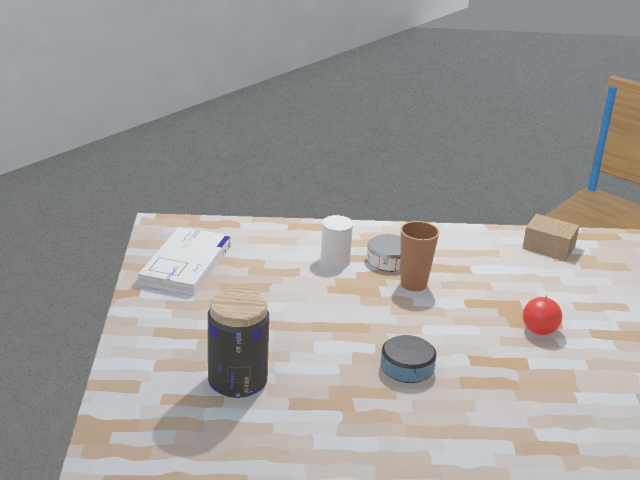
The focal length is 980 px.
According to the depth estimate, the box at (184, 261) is 1.72 m from the camera.
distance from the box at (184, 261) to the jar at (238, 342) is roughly 0.38 m
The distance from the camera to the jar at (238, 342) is 1.38 m.
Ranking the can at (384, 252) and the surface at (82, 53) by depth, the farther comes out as the surface at (82, 53).
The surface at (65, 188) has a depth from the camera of 4.04 m.
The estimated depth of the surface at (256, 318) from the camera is 1.38 m.
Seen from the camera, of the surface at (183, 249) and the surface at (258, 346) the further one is the surface at (183, 249).
